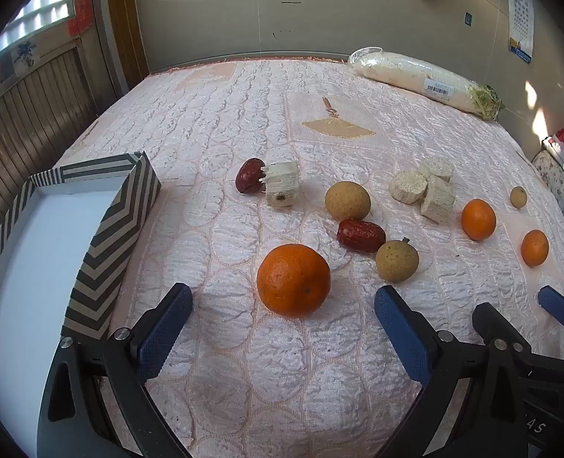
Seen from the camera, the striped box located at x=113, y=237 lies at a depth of 106 mm.
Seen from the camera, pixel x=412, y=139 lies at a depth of 205 mm.
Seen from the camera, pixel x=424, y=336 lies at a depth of 64 mm.
